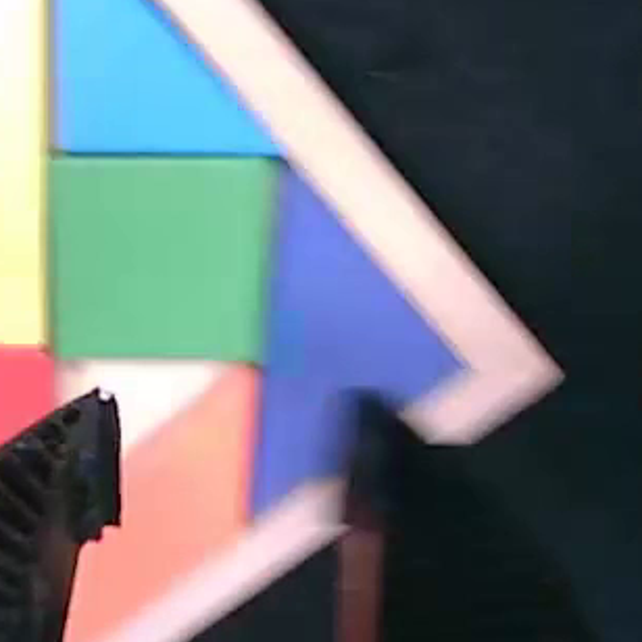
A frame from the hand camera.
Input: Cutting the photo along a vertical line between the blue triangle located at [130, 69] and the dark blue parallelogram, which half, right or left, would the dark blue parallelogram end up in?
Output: Right
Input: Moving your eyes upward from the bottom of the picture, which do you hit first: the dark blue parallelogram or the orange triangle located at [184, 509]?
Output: The orange triangle
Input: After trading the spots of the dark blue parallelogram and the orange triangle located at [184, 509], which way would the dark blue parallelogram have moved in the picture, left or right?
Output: Left
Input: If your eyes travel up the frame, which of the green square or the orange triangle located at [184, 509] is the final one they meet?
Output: The green square
